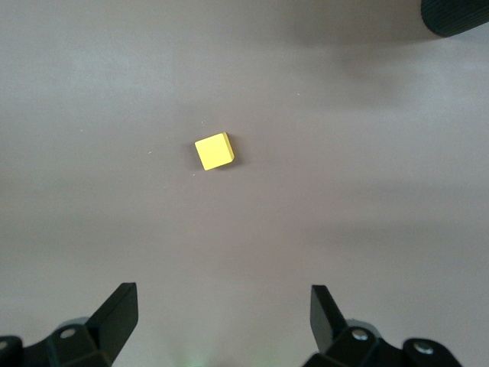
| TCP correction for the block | 3.7 cm to the left, then 7.6 cm up |
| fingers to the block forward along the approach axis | 32.5 cm |
